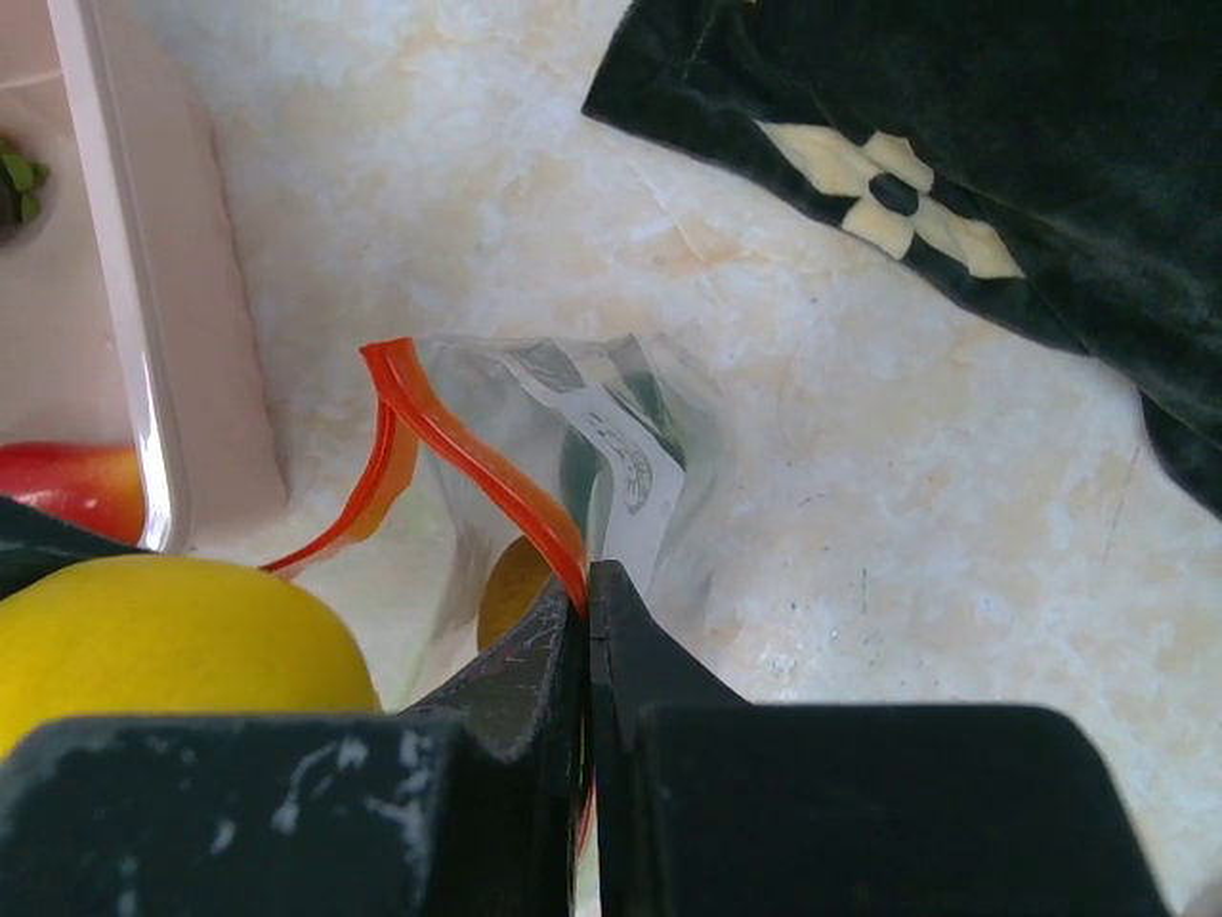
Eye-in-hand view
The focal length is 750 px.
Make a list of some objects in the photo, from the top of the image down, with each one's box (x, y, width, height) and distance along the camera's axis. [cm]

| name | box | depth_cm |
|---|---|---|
| pink plastic bin | [0, 0, 284, 552] | 26.9 |
| dark green towel | [584, 0, 638, 518] | 30.4 |
| dark green towel | [0, 495, 137, 105] | 13.7 |

